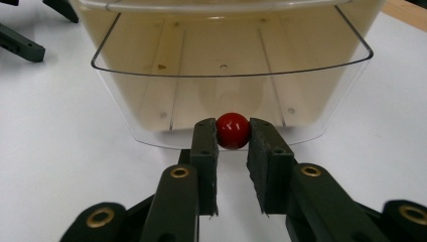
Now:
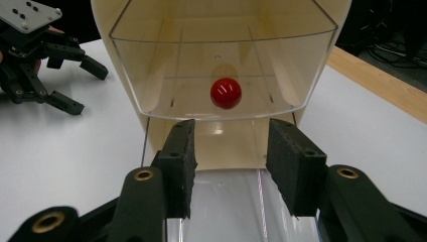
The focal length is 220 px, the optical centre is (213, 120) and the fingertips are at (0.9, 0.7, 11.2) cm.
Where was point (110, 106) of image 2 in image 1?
[81, 52]
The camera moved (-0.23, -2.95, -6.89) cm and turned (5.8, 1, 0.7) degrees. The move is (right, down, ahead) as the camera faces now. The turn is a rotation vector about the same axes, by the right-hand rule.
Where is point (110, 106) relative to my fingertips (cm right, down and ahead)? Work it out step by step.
Same point in image 1: (81, 52)
Lens distortion: small
With the camera's turn undone = (81, 52) rotated by (-5.8, -1, -0.7) degrees = (78, 77)
Parallax in x = 78 − 110 = -32 px
Pixels from centre = 78 − 213 = -135 px
Depth = (focal length × move right − pixels from centre × move ahead) ÷ parallax = (220 × (-0.23) − (-135) × (-6.89)) ÷ (-32) = (-50.6 − 930.15) ÷ (-32) = -980.75 ÷ (-32) = 30.6 cm
Right of the camera = (x − centre x) × depth ÷ focal length = (110 − 213) × 30.6 ÷ 220 = -14.3 cm
Down from the camera = (y − centre y) × depth ÷ focal length = (106 − 120) × 30.6 ÷ 220 = -1.9 cm
From the fingertips = (right, down, depth) − fingertips = (-14.3, -1.9, 30.6) − (0.9, 0.7, 11.2) = (-15.2, -2.6, 19.4) cm
Between the fingers? no
